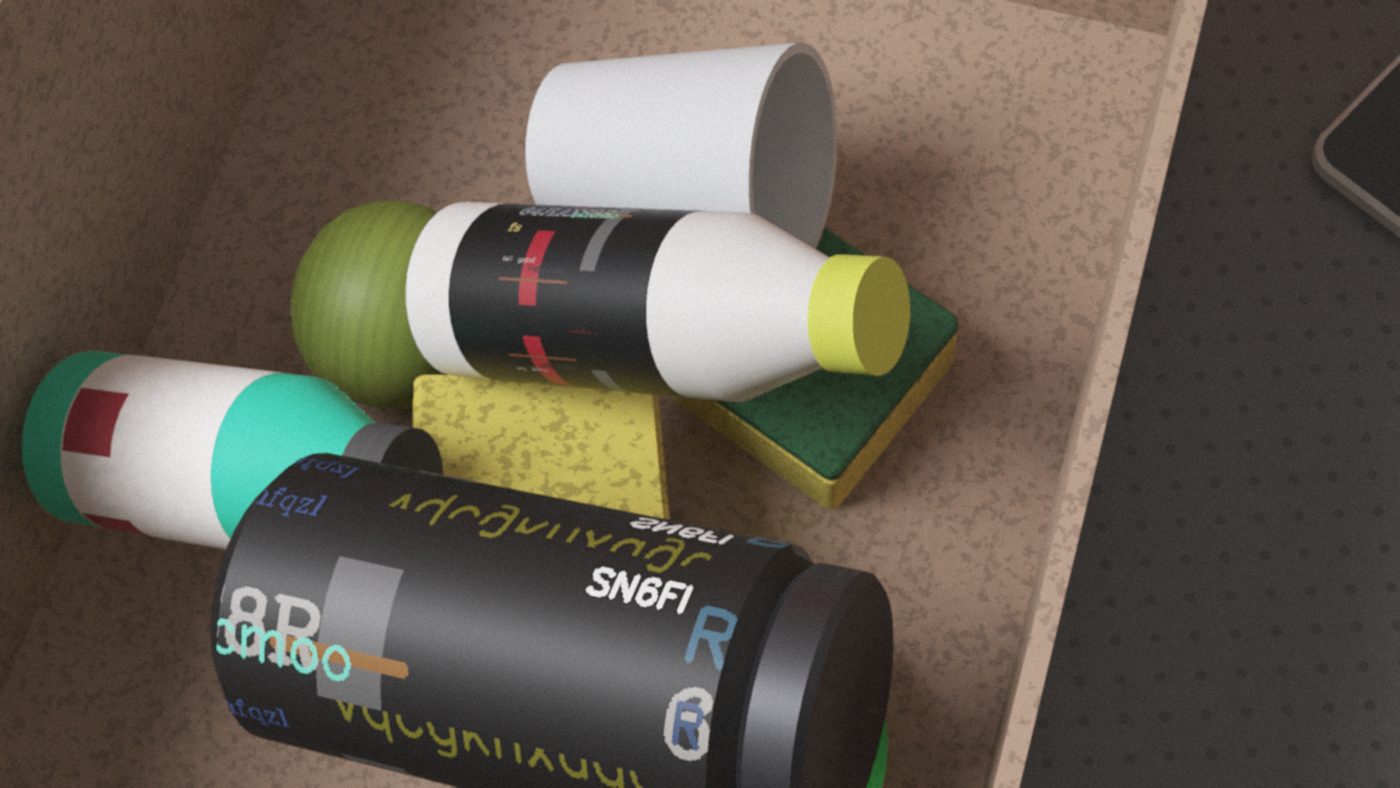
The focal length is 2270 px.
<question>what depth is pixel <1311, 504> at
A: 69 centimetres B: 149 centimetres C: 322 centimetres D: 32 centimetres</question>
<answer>A</answer>
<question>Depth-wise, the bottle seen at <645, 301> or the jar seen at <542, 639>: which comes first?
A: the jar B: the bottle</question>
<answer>A</answer>
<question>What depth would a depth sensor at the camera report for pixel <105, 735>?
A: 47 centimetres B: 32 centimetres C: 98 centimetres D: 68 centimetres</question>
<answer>D</answer>
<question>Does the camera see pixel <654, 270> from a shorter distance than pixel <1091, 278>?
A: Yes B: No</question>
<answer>A</answer>
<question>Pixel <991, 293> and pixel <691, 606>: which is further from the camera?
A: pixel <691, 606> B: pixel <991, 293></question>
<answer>B</answer>
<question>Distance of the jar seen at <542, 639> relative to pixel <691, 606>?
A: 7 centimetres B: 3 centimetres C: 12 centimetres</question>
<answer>B</answer>
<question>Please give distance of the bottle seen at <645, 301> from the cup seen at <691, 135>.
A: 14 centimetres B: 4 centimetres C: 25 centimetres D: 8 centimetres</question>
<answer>D</answer>
